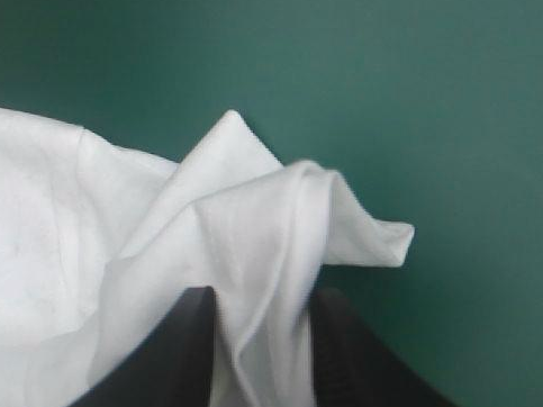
From the viewpoint of this photo, the spot at pixel <371, 141> is 7.4 in away.
The spot at pixel <371, 141> and the spot at pixel <279, 46> sit about 1.8 in from each other.
The scene depth at the spot at pixel <3, 337> is 7.6 in.
The spot at pixel <279, 46> lies at roughly 7.5 in from the camera.
The range from the camera to the spot at pixel <513, 191> is 7.2 in.
